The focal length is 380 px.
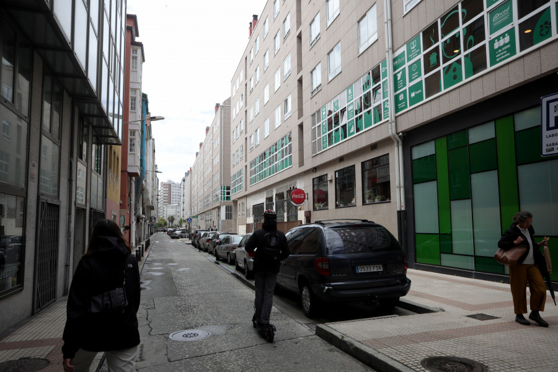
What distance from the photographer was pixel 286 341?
544cm

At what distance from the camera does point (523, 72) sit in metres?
9.16

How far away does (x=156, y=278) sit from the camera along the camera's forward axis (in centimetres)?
1281

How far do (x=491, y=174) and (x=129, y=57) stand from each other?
2501 centimetres

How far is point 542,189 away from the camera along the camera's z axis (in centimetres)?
895

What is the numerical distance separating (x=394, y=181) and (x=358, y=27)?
7728mm

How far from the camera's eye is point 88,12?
859cm

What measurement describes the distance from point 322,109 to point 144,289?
1410 centimetres

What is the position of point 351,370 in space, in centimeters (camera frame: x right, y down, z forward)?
(82, 209, 430)

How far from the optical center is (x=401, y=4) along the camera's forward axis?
46.8ft

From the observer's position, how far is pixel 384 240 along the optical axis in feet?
22.6

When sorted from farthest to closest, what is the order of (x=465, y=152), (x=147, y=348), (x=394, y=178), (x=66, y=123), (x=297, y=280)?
(x=394, y=178)
(x=465, y=152)
(x=66, y=123)
(x=297, y=280)
(x=147, y=348)

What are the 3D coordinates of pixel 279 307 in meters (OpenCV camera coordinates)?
(0.02, 2.51, 7.85)

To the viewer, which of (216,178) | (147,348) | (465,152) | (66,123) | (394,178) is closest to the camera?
(147,348)

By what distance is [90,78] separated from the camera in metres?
8.89

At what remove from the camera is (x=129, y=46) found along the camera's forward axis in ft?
84.0

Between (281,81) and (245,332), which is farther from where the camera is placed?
(281,81)

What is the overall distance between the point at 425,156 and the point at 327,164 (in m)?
8.08

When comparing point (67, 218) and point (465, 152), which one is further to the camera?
point (465, 152)

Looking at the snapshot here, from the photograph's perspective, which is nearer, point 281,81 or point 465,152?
point 465,152

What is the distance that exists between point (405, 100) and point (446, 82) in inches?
84.9

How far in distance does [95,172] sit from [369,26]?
41.3ft

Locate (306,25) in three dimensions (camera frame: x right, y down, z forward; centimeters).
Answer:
(175, -1015, 2398)
